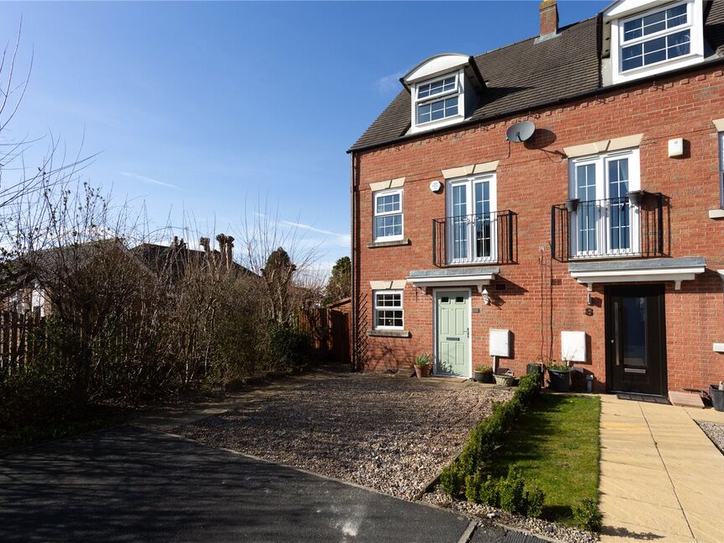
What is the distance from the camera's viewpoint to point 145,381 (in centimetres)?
811

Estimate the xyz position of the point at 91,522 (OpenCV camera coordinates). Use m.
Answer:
(-2.29, 2.13, 3.74)

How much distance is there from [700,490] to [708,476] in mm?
506

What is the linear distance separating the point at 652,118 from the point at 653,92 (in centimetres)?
51

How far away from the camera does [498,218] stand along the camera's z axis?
10.5 m

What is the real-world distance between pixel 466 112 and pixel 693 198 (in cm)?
549

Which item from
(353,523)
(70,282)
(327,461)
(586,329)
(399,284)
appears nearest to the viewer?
(353,523)

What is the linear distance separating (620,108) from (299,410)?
8895 millimetres

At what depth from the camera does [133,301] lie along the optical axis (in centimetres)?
800

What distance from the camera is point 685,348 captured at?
325 inches

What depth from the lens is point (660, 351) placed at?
8.62 meters

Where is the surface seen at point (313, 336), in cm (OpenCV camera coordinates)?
(-166, 222, 1499)

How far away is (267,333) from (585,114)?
948 cm

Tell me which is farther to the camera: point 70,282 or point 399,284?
point 399,284

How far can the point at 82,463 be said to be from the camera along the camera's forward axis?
5016 mm

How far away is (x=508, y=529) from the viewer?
3.59 m

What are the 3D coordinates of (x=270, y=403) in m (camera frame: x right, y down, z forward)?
(-1.72, 2.49, 8.28)

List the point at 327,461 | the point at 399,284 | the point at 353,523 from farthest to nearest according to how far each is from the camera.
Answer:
1. the point at 399,284
2. the point at 327,461
3. the point at 353,523

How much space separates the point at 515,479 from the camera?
13.0ft

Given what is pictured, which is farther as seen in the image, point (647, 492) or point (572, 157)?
point (572, 157)

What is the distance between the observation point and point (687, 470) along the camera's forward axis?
4840 millimetres

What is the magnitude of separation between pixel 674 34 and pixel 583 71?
70.9 inches
